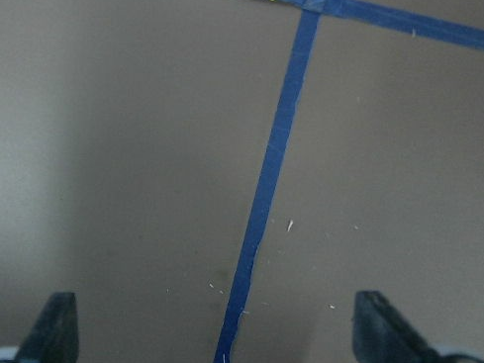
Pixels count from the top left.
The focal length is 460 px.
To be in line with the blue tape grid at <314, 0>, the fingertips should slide 5 cm to the right.
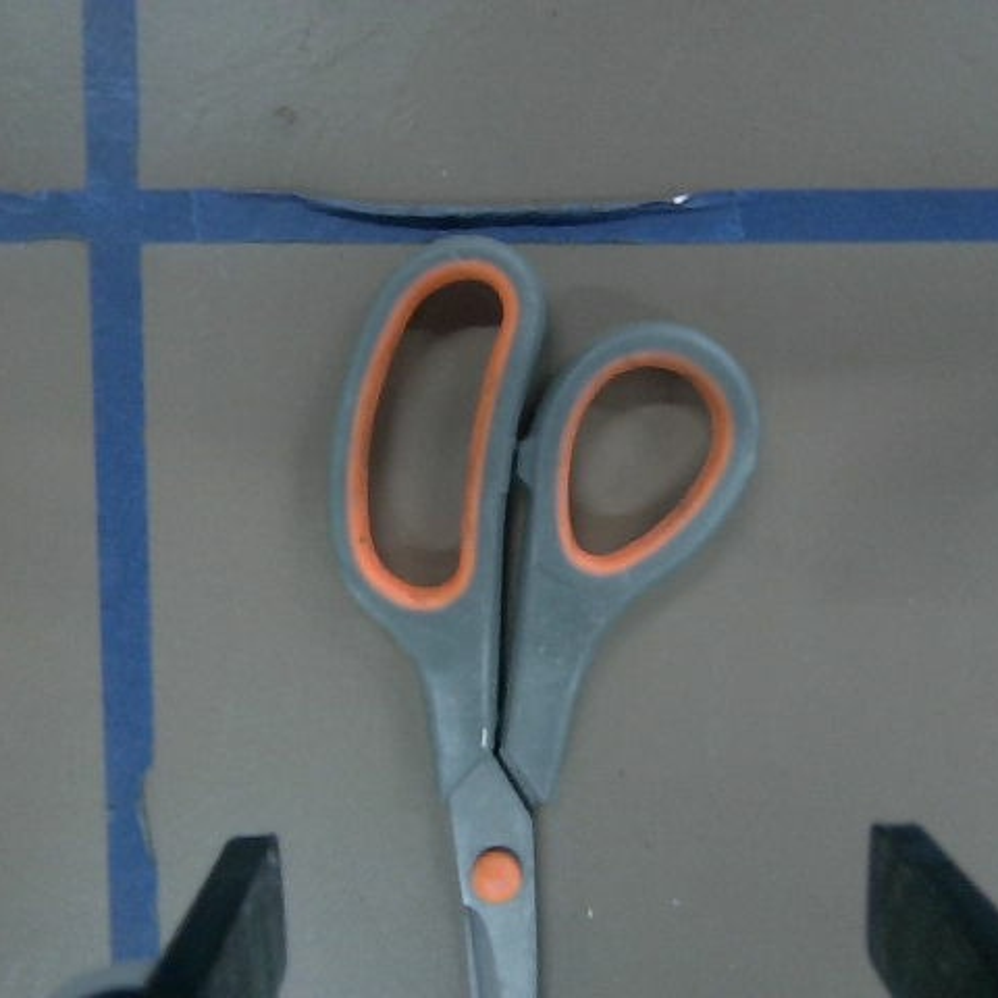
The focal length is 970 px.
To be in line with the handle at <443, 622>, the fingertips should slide 2 cm to the left.
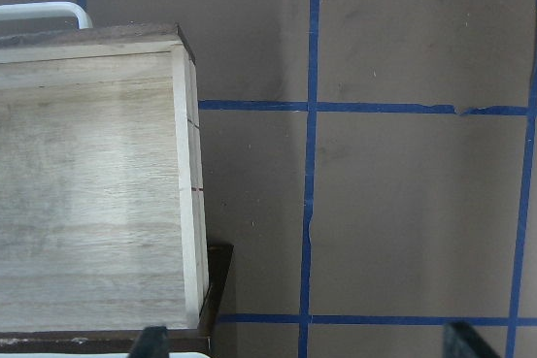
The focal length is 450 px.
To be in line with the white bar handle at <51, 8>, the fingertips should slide 18 cm to the left.
